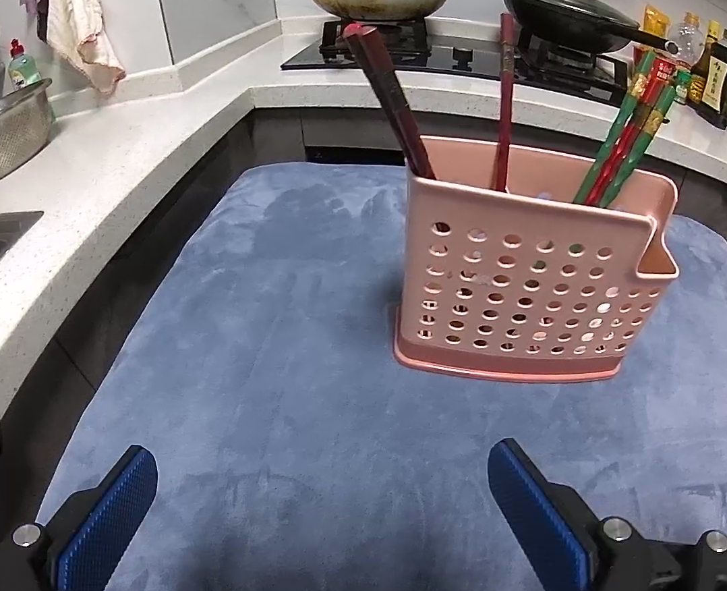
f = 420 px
* **sensor-to-spot at pixel 50,386 distance (inches):** 11.4
* **sensor-to-spot at pixel 446,330 distance (inches):** 10.3
* **sensor-to-spot at pixel 572,280 distance (inches):** 8.5
* **sensor-to-spot at pixel 241,231 distance (inches):** 15.9
* **sensor-to-spot at pixel 476,42 distance (inches):** 35.5
* **sensor-to-spot at pixel 335,484 distance (inches):** 9.1
* **depth to the spot at pixel 364,33 (inches):** 5.4
